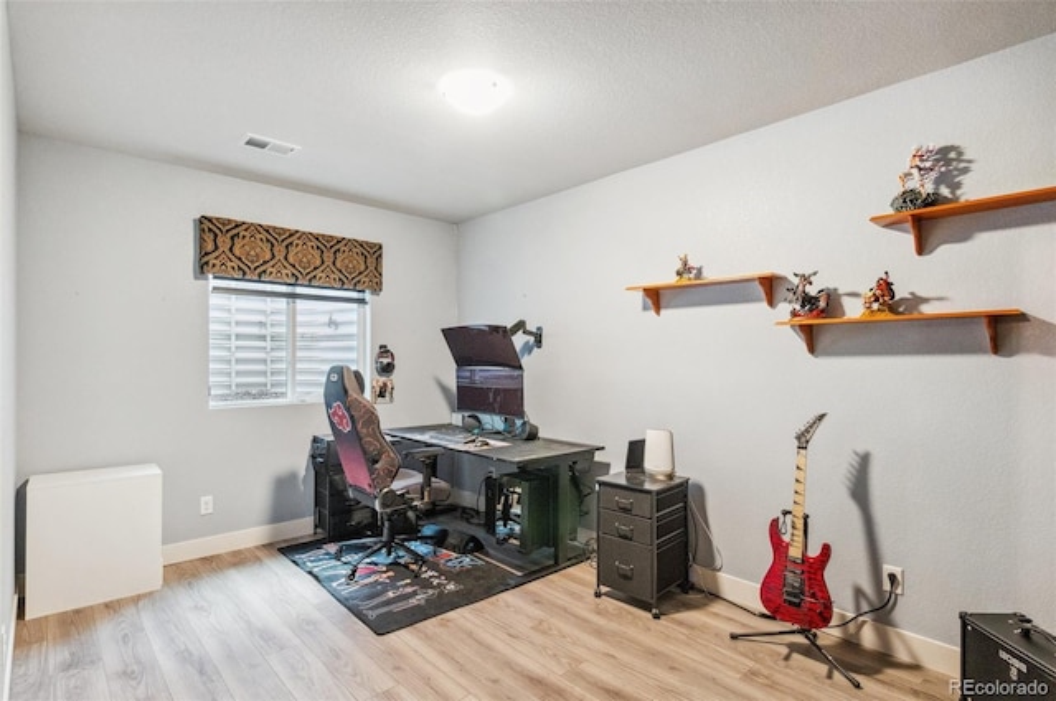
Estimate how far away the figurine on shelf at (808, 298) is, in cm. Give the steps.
Edge pixels: (814, 271), (814, 318)
Physical span: about 22.7 cm
Apparent span = 318 - 271 = 47 px
Focal length: about 540 px
Distance = focal length * physical span / apparent span = 540 * 22.7 / 47 = 260.8 cm
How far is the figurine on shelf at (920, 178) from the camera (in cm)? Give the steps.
Edge pixels: (930, 145), (912, 210)
Physical span: about 28.6 cm
Apparent span = sqrt((930 - 912)^2 + (210 - 145)^2) = 67 px
Distance = focal length * physical span / apparent span = 540 * 28.6 / 67 = 230.5 cm
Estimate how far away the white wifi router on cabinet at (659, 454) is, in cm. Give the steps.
Edge pixels: (659, 429), (659, 479)
Physical span: about 29.0 cm
Apparent span = 479 - 429 = 50 px
Distance = focal length * physical span / apparent span = 540 * 29.0 / 50 = 313.2 cm
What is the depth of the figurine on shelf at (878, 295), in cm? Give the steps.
Edge pixels: (884, 271), (884, 312)
Physical span: about 18.4 cm
Apparent span = 312 - 271 = 41 px
Distance = focal length * physical span / apparent span = 540 * 18.4 / 41 = 242.3 cm
